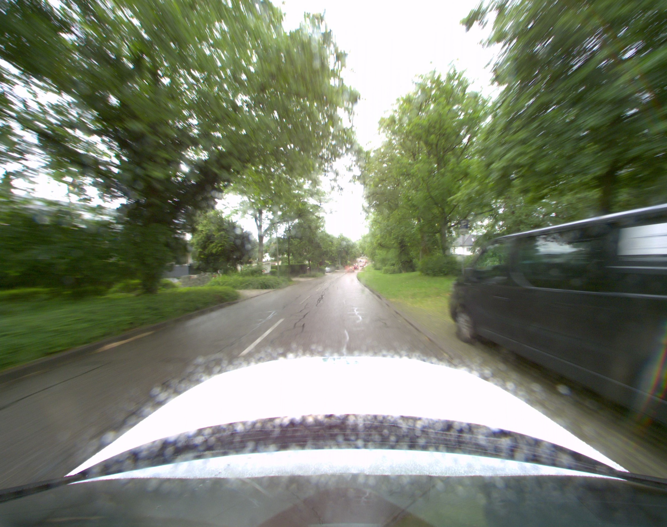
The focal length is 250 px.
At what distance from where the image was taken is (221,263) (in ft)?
93.3

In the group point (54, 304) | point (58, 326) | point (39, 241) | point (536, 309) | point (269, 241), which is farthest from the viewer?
point (269, 241)

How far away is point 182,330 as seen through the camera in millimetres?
6632

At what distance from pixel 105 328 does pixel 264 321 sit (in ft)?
11.8

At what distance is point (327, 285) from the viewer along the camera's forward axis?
21.4 metres

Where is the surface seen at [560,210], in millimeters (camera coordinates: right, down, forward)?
(18612, -4249, 20932)

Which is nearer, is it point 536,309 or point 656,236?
point 656,236

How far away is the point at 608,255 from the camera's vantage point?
2.10 metres

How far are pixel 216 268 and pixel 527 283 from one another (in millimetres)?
27552

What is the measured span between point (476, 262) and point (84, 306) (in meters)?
8.82

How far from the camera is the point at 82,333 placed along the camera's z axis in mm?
5272

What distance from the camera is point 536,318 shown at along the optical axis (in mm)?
2925

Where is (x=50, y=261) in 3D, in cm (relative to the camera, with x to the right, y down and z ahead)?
(-792, -2, 686)

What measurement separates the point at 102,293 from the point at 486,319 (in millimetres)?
12605

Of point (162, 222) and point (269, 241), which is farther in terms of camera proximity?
point (269, 241)

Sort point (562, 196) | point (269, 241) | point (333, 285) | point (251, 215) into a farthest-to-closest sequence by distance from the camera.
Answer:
point (269, 241), point (251, 215), point (333, 285), point (562, 196)

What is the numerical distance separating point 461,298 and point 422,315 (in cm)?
270

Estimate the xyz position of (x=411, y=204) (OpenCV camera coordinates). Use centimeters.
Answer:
(471, -366, 1610)

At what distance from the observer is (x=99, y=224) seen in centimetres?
990

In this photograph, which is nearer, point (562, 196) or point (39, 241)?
point (39, 241)

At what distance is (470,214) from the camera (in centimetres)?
1401

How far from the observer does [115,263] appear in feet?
29.8

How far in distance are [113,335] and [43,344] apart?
1.51 m
